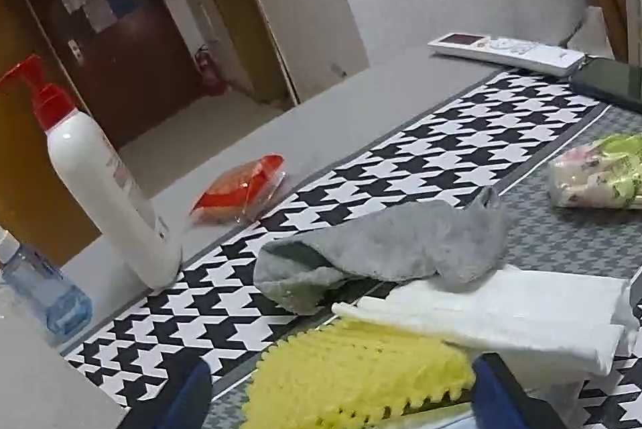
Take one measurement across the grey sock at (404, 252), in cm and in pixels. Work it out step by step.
Real span ≈ 13.4 cm
Opposite edges: (253, 281), (508, 233)
Span in the image = √((508 - 253)² + (281 - 233)²) = 259 px
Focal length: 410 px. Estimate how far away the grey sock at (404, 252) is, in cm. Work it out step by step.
Depth = focal length · real span / span in the image = 410 · 13.4 / 259 = 21.2 cm
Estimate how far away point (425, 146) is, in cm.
32.0
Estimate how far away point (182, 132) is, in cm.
295.2
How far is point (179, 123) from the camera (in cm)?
316.4
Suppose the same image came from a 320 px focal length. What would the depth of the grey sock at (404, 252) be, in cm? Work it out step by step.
Depth = focal length · real span / span in the image = 320 · 13.4 / 259 = 16.6 cm
